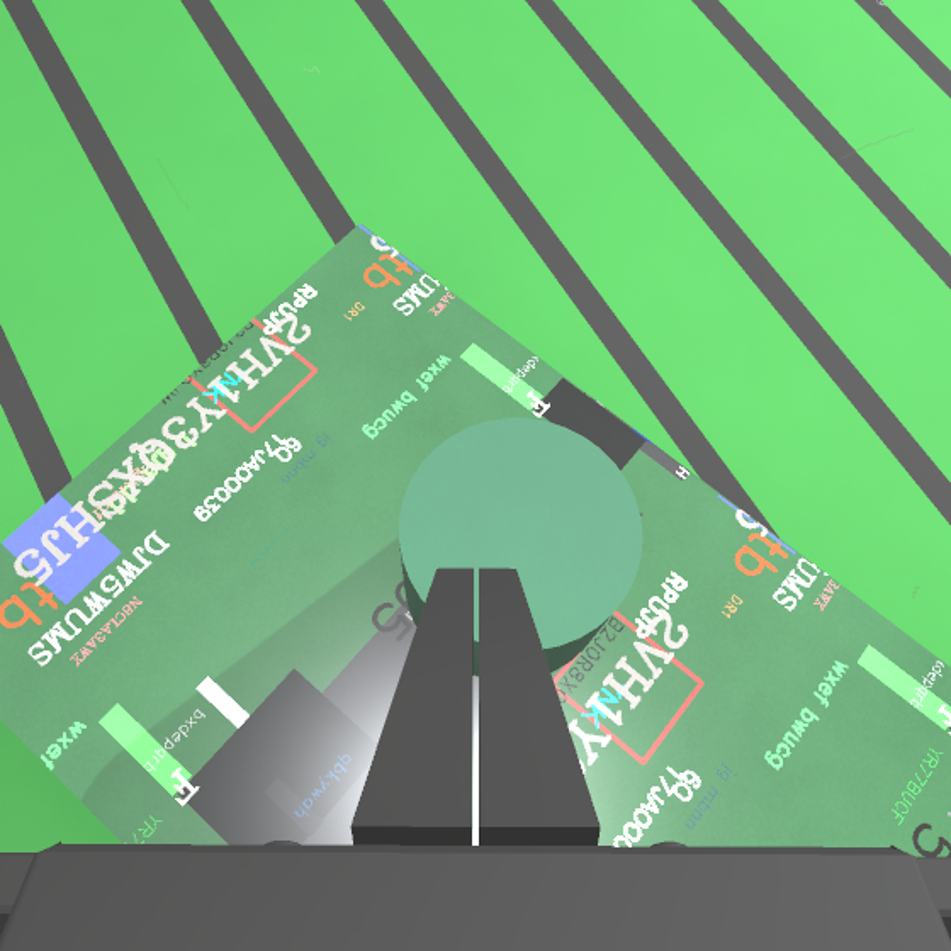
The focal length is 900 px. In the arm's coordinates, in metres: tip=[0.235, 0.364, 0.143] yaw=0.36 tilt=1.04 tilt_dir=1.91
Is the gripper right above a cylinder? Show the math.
Cylinder: at (527, 525)
Spot straight below the gripper: (458, 682)
Error right in the picture ≈ 0.013 m
Error up in the picture ≈ 0.027 m
Picture right, in the arm's axes = (cos(yaw), sin(yaw)) = (cos(0.36), sin(0.36)) = (0.936, 0.352)
Picture up, in the arm's axes = (-sin(yaw), cos(yaw)) = (-0.352, 0.936)
Move = error right × picture right + error up × picture up = 0.013 × (0.936, 0.352) + 0.027 × (-0.352, 0.936) = (0.003, 0.030) m
Target = tip + move = (0.235, 0.364) + (0.003, 0.030) = (0.238, 0.394) m
Length of the move = √(0.003² + 0.030²) = 0.030 m
Lined up (within 0.02 m)? 0.030 ≥ 0.02, so no
